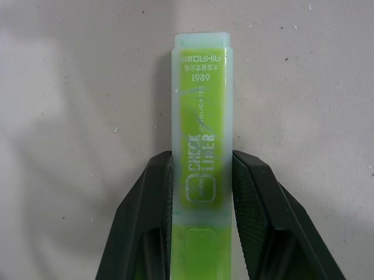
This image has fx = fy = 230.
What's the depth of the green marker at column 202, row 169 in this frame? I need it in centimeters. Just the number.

9.2

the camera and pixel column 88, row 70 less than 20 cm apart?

yes

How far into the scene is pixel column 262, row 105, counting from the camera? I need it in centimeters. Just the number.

9.5

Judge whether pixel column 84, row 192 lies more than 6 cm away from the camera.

yes

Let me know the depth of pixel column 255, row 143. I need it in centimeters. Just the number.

9.4

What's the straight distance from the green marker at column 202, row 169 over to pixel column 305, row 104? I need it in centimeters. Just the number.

5.2

